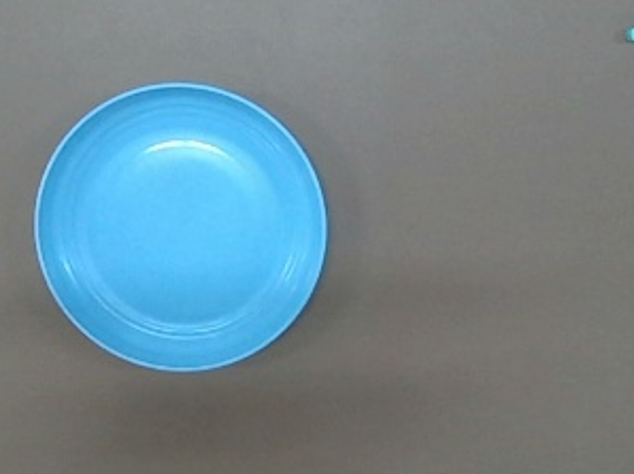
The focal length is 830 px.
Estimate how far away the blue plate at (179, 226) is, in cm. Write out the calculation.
Actual span ≈ 19.7 cm
Edge pixels: (35, 227), (326, 227)
Apparent span = 326 - 35 = 291 px
Depth = focal length × actual span / apparent span = 830 × 19.7 / 291 = 56.2 cm
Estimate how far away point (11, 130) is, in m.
0.569
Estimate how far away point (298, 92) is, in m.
0.562
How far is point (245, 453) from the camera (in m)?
0.611
